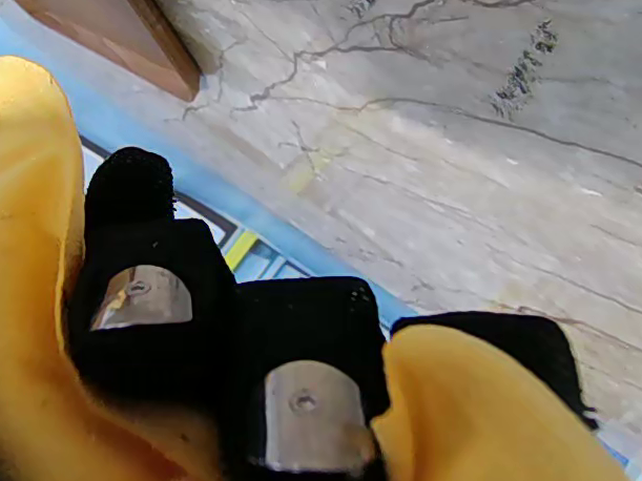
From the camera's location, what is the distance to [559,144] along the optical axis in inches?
7.41

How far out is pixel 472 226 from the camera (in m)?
0.282

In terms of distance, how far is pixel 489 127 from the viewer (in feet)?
0.672

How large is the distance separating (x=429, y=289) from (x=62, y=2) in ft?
1.124

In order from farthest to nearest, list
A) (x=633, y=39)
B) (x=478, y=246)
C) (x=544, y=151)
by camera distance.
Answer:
(x=478, y=246) > (x=544, y=151) > (x=633, y=39)

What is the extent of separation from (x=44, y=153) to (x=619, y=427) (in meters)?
0.388

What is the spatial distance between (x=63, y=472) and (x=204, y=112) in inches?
15.54

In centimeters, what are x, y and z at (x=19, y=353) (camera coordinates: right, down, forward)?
(-3.7, 1.4, 6.6)

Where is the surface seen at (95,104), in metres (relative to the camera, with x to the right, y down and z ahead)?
(-0.293, -0.178, 0.705)

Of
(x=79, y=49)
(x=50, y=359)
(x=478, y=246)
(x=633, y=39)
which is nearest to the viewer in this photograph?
(x=50, y=359)

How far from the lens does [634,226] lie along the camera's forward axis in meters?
0.200

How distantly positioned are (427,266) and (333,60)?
0.581 feet

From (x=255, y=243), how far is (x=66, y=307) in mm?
483

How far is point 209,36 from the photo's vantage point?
298 mm

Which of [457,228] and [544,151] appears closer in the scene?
[544,151]

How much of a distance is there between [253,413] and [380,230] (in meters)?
0.312

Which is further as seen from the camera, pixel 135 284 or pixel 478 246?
pixel 478 246

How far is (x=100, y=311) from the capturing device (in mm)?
74

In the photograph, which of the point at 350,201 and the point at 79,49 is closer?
the point at 350,201

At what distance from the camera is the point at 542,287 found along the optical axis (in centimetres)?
28.5

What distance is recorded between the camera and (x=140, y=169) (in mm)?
102

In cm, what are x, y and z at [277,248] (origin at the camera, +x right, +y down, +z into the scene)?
(-4.3, 0.8, 55.0)

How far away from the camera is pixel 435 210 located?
29.4 cm
